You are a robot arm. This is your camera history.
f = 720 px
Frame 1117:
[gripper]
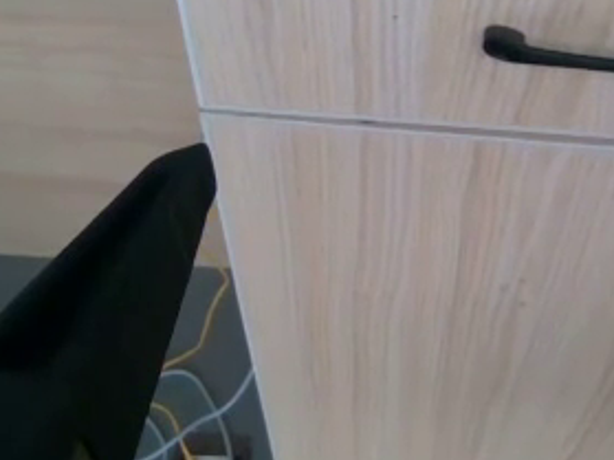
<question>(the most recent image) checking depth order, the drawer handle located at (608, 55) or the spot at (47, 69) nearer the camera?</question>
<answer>the drawer handle located at (608, 55)</answer>
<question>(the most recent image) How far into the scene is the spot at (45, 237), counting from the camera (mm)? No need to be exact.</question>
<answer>1374 millimeters</answer>
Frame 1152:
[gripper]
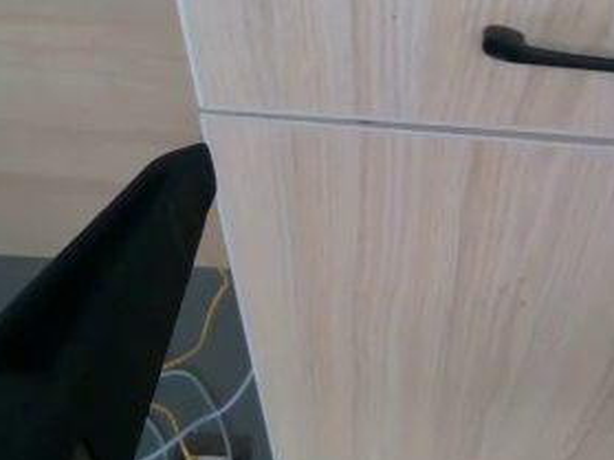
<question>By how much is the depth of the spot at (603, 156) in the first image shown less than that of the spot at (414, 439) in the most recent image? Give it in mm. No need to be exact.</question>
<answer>306 millimeters</answer>
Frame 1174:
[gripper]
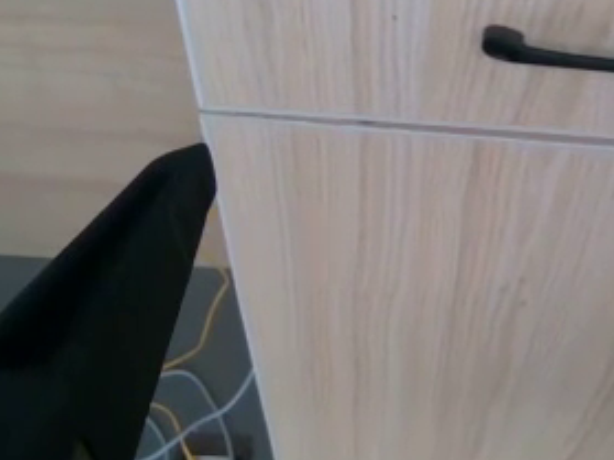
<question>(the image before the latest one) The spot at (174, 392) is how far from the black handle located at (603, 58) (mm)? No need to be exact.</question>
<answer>999 millimeters</answer>
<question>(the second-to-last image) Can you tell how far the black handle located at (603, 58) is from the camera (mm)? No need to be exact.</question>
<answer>344 millimeters</answer>
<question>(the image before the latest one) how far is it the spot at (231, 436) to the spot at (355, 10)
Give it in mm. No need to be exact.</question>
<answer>915 millimeters</answer>
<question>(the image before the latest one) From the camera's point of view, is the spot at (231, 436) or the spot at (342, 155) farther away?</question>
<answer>the spot at (231, 436)</answer>
